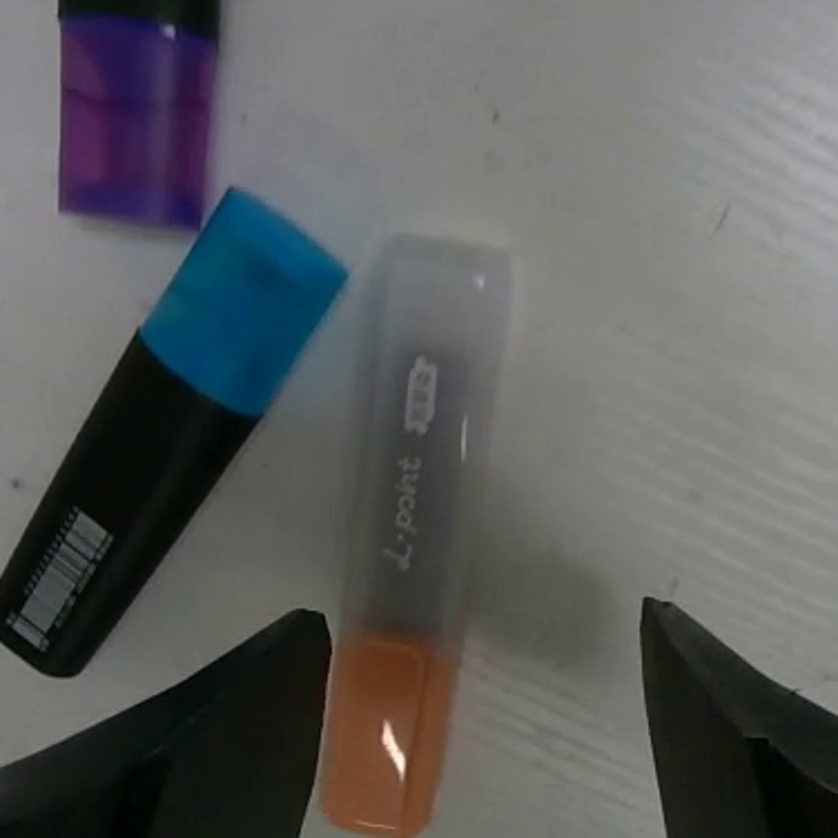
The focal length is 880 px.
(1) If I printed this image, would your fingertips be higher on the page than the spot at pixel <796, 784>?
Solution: yes
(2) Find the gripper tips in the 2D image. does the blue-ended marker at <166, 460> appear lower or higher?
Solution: higher
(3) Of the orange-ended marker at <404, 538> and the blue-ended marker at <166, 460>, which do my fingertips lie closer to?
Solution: orange-ended marker
